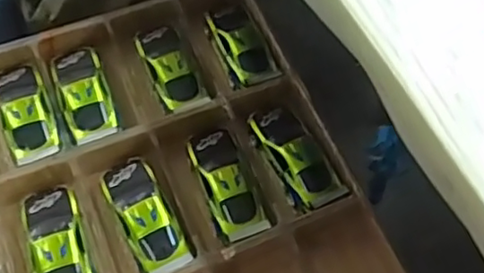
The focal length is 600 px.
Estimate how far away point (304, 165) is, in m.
0.590
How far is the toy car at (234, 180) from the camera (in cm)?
59.2
